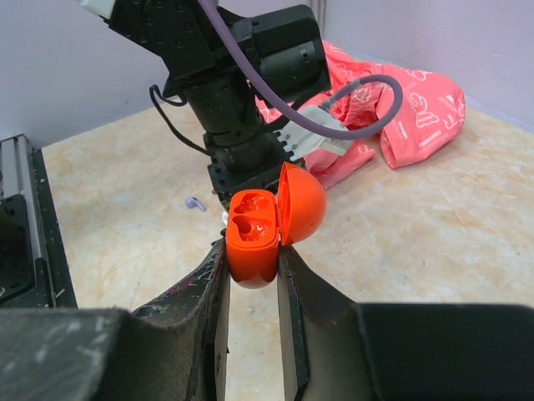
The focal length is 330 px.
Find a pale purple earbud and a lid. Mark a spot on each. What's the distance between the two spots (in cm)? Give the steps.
Pale purple earbud: pixel (194, 202), depth: about 46.9 cm
Lid: pixel (302, 205), depth: about 11.7 cm
Difference in the image plane: about 11.6 cm
Depth difference = 46.9 - 11.7 = 35.2 cm
Distance = sqrt(difference in the image plane^2 + depth difference^2) = sqrt(11.6^2 + 35.2^2) = 37.1 cm
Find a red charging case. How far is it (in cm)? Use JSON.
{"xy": [253, 230], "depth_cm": 13.1}
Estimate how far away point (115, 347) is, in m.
0.036
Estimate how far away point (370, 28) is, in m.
0.738
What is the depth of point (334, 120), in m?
0.329
